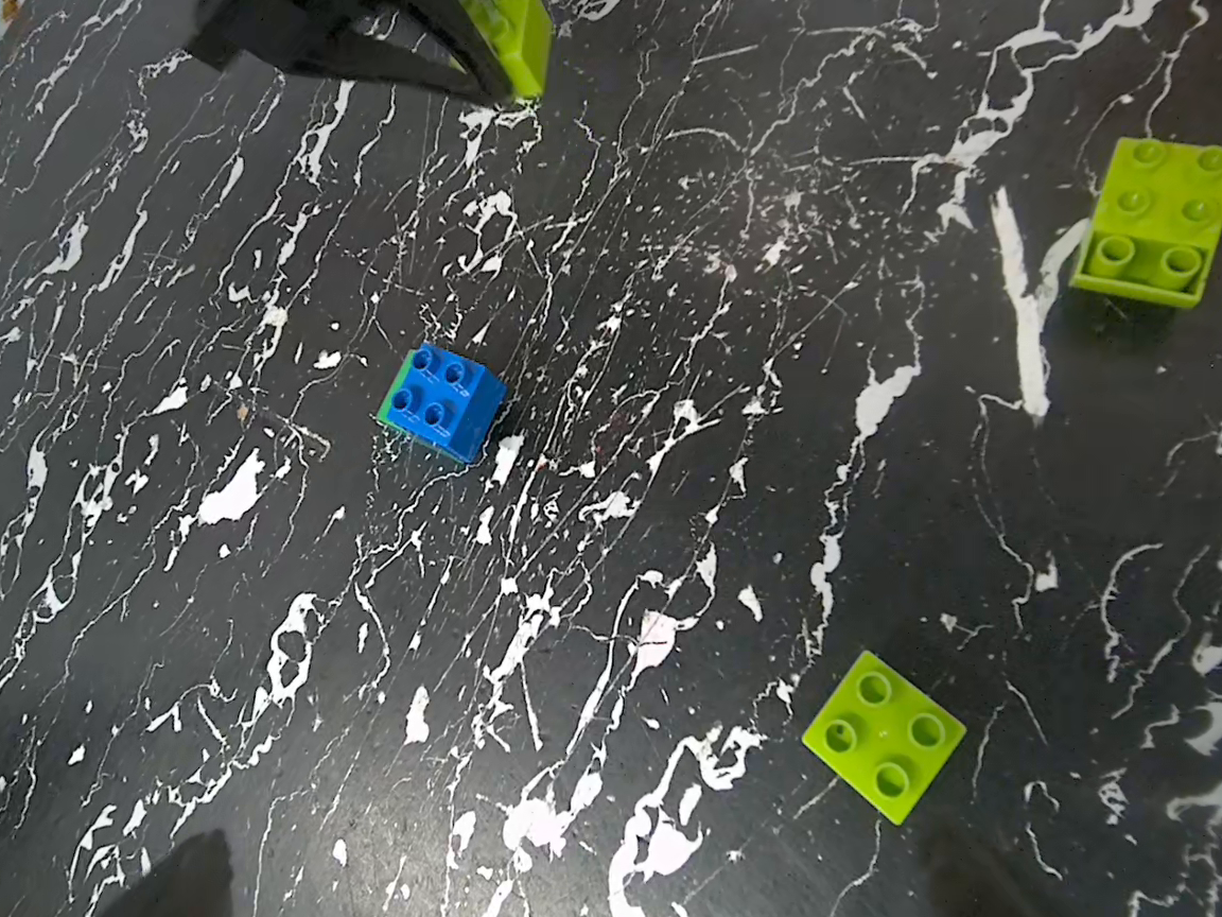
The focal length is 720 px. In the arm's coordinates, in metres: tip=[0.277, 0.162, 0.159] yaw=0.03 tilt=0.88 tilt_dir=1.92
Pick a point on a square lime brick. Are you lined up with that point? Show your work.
Square lime brick: pixel (884, 737)
Spot straight below the gripper: (750, 804)
Error right in the image ≈ 0.042 m
Error up in the image ≈ 0.018 m
Image right, in the arm's axes = (cos(yaw), sin(yaw)) = (cos(0.03), sin(0.03)) = (1.000, 0.030)
Image up, in the arm's axes = (-sin(yaw), cos(yaw)) = (-0.030, 1.000)
Move = error right · image right + error up · image up = 0.042 · (1.000, 0.030) + 0.018 · (-0.030, 1.000) = (0.041, 0.019) m
Goal = tip + move = (0.277, 0.162) + (0.041, 0.019) = (0.318, 0.181) m
Length of the move = √(0.041² + 0.019²) = 0.045 m
Lined up (within 0.02 m)? 0.045 ≥ 0.02, so no
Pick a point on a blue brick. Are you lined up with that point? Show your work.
Blue brick: pixel (446, 396)
Spot straight below the gripper: (750, 804)
Error right in the image ≈ -0.106 m
Error up in the image ≈ 0.136 m
Image right, in the arm's axes = (cos(yaw), sin(yaw)) = (cos(0.03), sin(0.03)) = (1.000, 0.030)
Image up, in the arm's axes = (-sin(yaw), cos(yaw)) = (-0.030, 1.000)
Move = error right · image right + error up · image up = -0.106 · (1.000, 0.030) + 0.136 · (-0.030, 1.000) = (-0.110, 0.133) m
Goal = tip + move = (0.277, 0.162) + (-0.110, 0.133) = (0.167, 0.295) m
Length of the move = √((-0.110)² + 0.133²) = 0.173 m
Lined up (within 0.02 m)? 0.173 ≥ 0.02, so no
